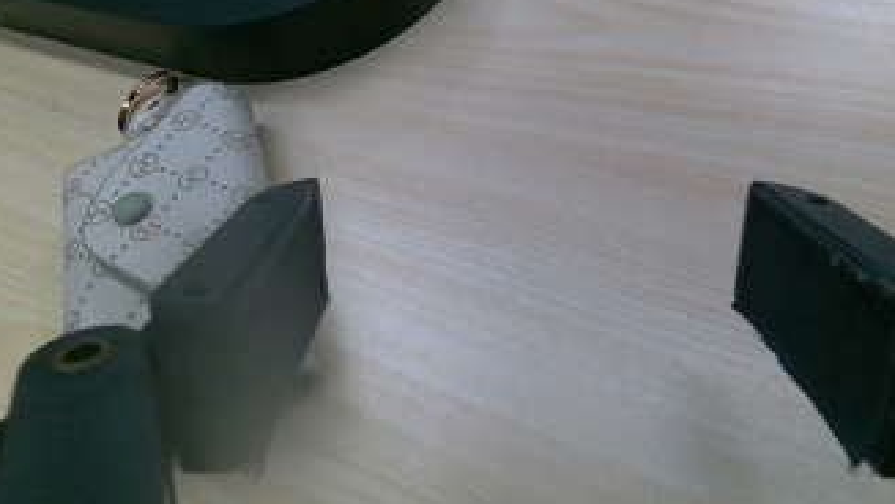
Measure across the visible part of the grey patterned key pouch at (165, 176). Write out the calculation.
Actual span: about 7.6 cm
Opposite edges: (66, 289), (240, 92)
Span in pixels = sqrt((240 - 66)^2 + (289 - 92)^2) = 263 px
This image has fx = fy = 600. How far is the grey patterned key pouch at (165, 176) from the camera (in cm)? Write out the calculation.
Distance from the camera = focal length * actual span / span in pixels = 600 * 7.6 / 263 = 17.3 cm
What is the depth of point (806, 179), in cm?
15.9
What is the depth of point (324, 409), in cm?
15.0
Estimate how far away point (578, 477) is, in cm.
13.0
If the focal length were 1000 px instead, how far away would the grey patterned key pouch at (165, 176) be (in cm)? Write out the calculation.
Distance from the camera = focal length * actual span / span in pixels = 1000 * 7.6 / 263 = 28.9 cm
